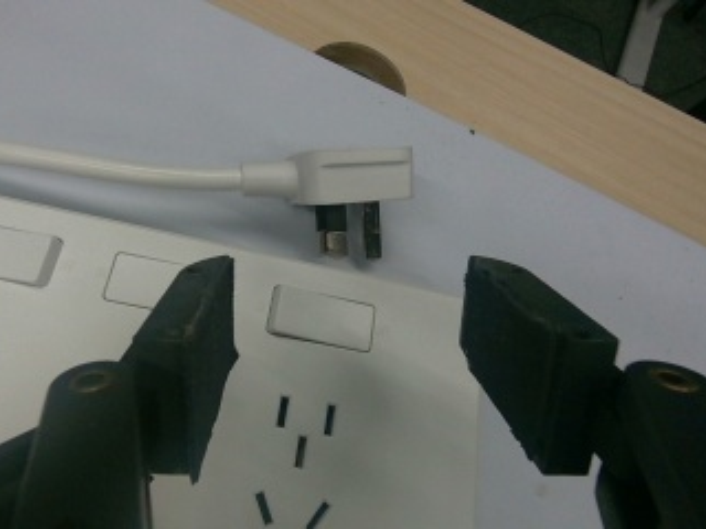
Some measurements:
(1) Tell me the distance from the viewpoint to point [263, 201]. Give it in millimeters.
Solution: 167 mm.
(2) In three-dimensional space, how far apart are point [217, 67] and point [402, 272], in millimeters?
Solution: 107 mm.
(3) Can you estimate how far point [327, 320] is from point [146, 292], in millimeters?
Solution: 50 mm.
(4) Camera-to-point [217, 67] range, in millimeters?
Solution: 183 mm.
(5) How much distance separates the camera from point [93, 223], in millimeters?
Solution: 126 mm.
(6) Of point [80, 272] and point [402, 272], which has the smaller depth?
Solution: Point [80, 272].
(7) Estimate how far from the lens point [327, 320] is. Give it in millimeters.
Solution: 133 mm.
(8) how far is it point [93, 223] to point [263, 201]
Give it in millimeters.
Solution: 58 mm.
